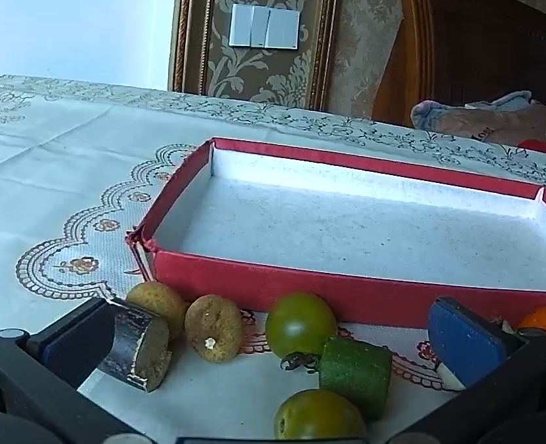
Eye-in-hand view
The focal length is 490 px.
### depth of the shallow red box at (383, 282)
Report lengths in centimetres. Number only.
24.2

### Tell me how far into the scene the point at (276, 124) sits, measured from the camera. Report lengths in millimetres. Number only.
620

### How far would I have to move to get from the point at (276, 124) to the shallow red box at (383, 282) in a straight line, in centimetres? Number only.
41.1

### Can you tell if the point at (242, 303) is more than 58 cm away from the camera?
No.

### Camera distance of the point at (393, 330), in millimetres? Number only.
260

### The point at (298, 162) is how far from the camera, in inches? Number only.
16.3

